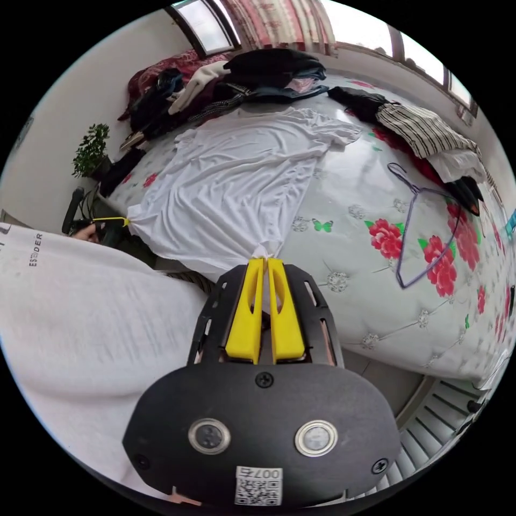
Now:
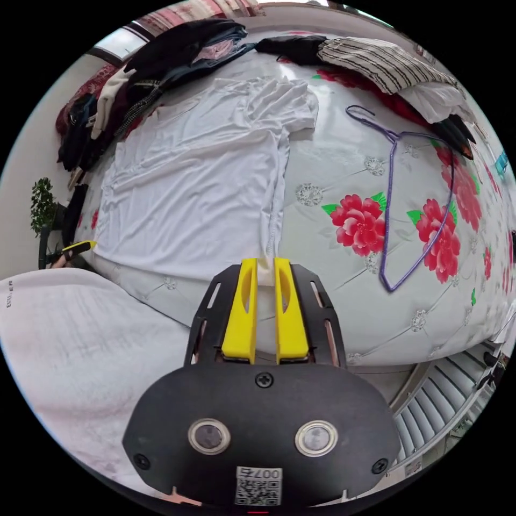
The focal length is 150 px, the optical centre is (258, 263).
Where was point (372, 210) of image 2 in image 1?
[394, 232]
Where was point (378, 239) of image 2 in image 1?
[396, 250]
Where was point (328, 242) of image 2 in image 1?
[365, 243]
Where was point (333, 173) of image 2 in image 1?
[373, 203]
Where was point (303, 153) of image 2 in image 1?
[356, 186]
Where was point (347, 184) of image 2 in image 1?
[380, 212]
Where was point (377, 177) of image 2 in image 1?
[400, 213]
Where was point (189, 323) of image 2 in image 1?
hidden
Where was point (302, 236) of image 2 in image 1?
[349, 235]
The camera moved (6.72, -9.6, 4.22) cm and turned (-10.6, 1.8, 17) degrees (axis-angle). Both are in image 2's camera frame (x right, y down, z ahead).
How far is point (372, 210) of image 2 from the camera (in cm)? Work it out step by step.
Match in image 1: (394, 232)
Lens distortion: too large to triangulate
Depth by eye ≈ 14.5 cm
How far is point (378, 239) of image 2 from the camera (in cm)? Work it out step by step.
Match in image 1: (396, 250)
Lens distortion: too large to triangulate
Depth by eye ≈ 14.4 cm
